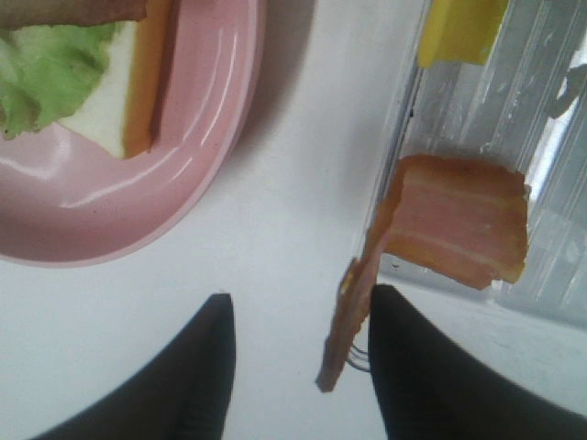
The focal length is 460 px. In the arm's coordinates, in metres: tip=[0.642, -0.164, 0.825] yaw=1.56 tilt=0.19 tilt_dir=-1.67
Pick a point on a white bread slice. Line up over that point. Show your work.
White bread slice: pixel (115, 116)
Where the gripper would land: (324, 218)
Gap right in the image ≈ -0.076 m
Gap up in the image ≈ 0.041 m
Image right, in the arm's axes = (cos(yaw), sin(yaw)) = (cos(1.56), sin(1.56)) = (0.011, 1.000)
Image up, in the arm's axes = (-sin(yaw), cos(yaw)) = (-1.000, 0.011)
Move = gap right × image right + gap up × image up = -0.076 × (0.011, 1.000) + 0.041 × (-1.000, 0.011) = (-0.042, -0.076) m
Goal = tip + move = (0.642, -0.164) + (-0.042, -0.076) = (0.600, -0.240) m
Length of the move = √((-0.042)² + (-0.076)²) = 0.087 m
Already lined up (within 0.02 m)? 0.087 ≥ 0.02, so no
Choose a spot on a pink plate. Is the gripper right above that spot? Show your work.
Pink plate: pixel (78, 205)
Where the gripper would land: (324, 218)
Gap right in the image ≈ -0.111 m
Gap up in the image ≈ -0.003 m
Image right, in the arm's axes = (cos(yaw), sin(yaw)) = (cos(1.56), sin(1.56)) = (0.011, 1.000)
Image up, in the arm's axes = (-sin(yaw), cos(yaw)) = (-1.000, 0.011)
Move = gap right × image right + gap up × image up = -0.111 × (0.011, 1.000) + (-0.003) × (-1.000, 0.011) = (0.002, -0.111) m
Goal = tip + move = (0.642, -0.164) + (0.002, -0.111) = (0.644, -0.275) m
Length of the move = √(0.002² + (-0.111)²) = 0.111 m
Lined up (within 0.02 m)? 0.111 ≥ 0.02, so no
